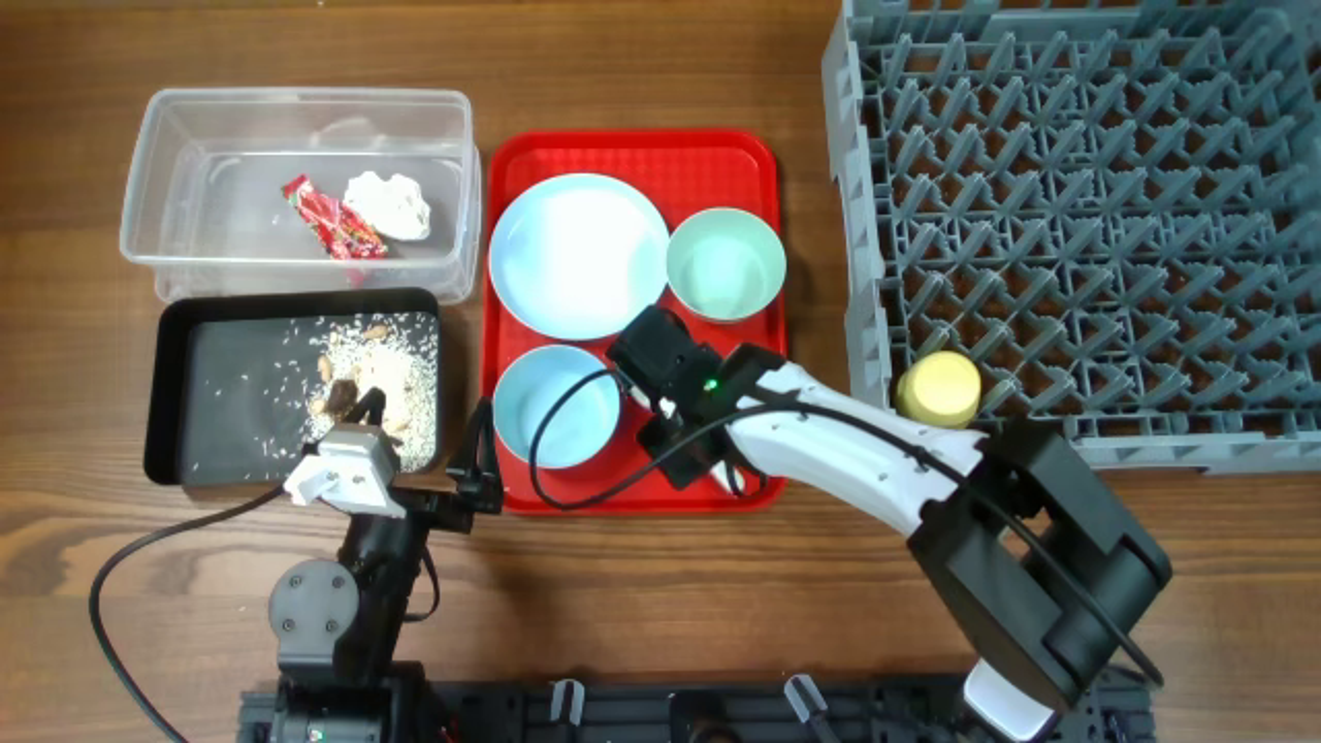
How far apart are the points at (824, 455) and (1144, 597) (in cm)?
17.7
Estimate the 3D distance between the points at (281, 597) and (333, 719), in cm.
9.9
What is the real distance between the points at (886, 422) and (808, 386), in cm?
7.1
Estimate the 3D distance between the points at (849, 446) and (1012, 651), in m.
0.136
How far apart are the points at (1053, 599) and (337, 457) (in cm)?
51.1
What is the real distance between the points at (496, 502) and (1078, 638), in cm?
41.6
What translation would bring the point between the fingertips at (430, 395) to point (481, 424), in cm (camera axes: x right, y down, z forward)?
4.7, 2.1, -3.1
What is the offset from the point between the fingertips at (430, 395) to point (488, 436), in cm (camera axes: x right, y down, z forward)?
4.9, 3.1, -1.9
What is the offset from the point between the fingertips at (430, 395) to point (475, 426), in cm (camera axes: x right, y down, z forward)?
4.4, 2.2, -4.1
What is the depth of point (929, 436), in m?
0.508
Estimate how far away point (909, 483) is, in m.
0.490
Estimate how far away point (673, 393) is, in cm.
69.1
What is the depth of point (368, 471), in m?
0.691
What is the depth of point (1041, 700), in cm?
48.9
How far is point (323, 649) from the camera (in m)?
0.576
